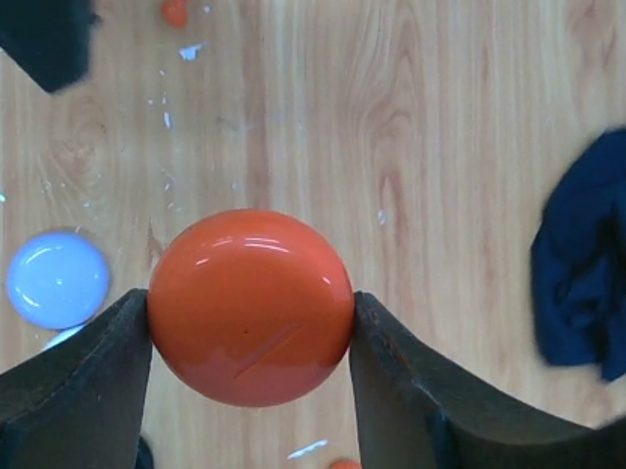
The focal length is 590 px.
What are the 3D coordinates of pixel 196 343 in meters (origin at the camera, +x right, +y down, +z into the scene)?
(-0.027, 0.025, 0.133)

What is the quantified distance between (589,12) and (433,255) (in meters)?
0.241

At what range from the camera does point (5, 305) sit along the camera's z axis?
0.295 meters

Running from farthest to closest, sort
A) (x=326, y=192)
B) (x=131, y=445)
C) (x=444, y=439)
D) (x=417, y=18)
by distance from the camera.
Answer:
(x=417, y=18), (x=326, y=192), (x=131, y=445), (x=444, y=439)

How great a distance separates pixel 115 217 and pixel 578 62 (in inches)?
14.64

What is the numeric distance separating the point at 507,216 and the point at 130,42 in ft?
0.942

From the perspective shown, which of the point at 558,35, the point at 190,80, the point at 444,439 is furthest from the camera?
the point at 558,35

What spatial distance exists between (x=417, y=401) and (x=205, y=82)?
0.955ft

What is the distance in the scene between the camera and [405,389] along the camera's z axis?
90 millimetres

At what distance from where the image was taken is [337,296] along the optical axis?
0.132 meters

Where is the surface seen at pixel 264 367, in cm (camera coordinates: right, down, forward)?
(-1.1, 3.1, 13.5)

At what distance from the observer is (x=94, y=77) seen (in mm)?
313

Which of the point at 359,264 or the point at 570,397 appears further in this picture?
the point at 570,397

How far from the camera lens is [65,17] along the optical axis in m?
0.115

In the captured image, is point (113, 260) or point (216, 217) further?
point (113, 260)

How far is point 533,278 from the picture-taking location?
1.467 ft

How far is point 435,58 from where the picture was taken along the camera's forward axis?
0.410m

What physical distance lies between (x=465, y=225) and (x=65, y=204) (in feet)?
0.874

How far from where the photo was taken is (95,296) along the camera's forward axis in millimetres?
298

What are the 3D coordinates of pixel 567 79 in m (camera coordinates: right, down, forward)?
(0.197, -0.120, 0.464)

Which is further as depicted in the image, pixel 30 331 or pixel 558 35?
pixel 558 35

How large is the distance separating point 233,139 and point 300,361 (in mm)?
234

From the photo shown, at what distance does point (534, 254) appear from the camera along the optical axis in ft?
1.459
